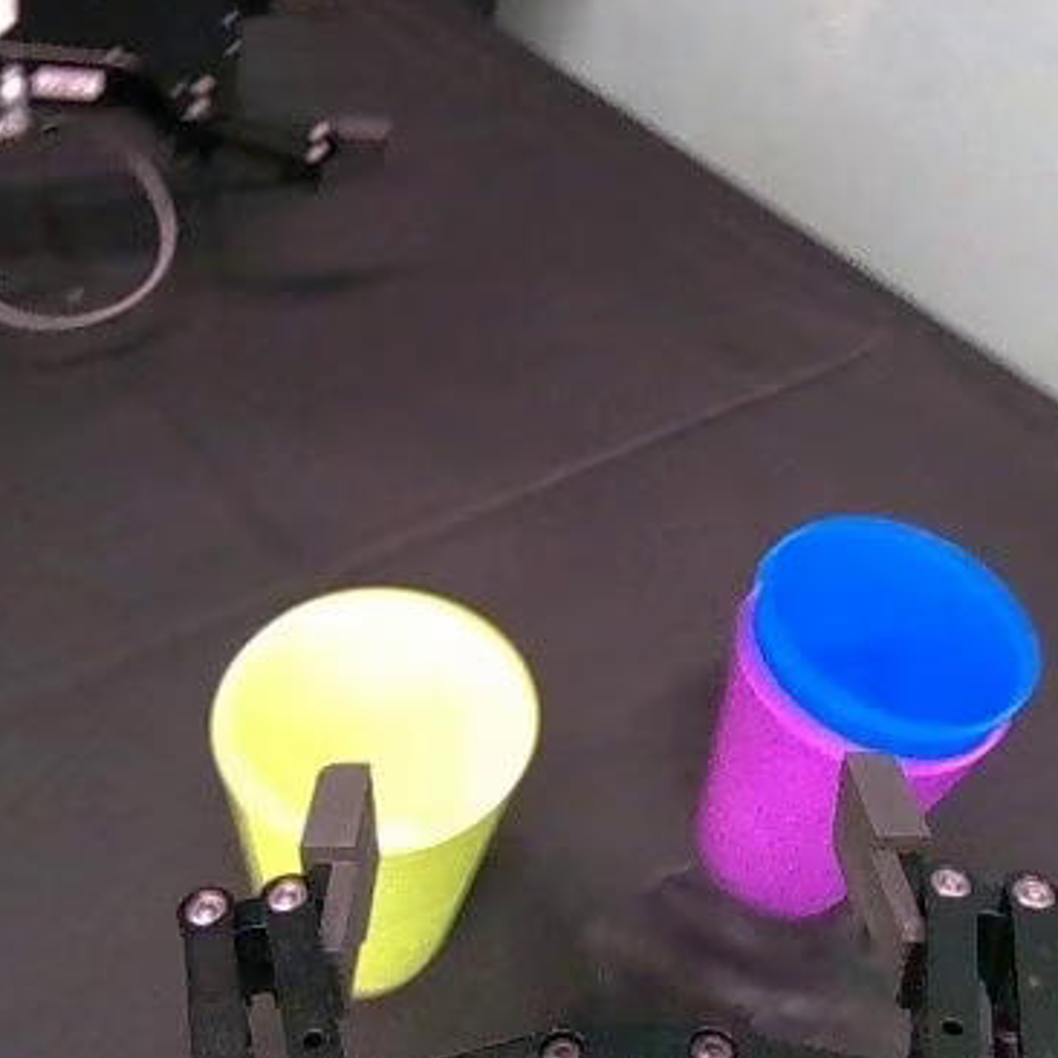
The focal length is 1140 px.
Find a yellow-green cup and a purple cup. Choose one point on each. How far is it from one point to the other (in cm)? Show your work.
Yellow-green cup: pixel (374, 735), depth ~ 26.5 cm
Purple cup: pixel (784, 799), depth ~ 26.4 cm
Difference in the image plane ~ 9.7 cm
Depth difference = 26.5 - 26.4 = 0.1 cm
Distance = sqrt(difference in the image plane**2 + depth difference**2) = sqrt(9.7**2 + 0.1**2) = 9.7 cm
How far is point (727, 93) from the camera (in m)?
0.985
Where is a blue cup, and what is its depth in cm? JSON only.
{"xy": [897, 637], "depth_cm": 29.5}
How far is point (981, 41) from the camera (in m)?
0.779
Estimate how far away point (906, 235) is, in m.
0.871
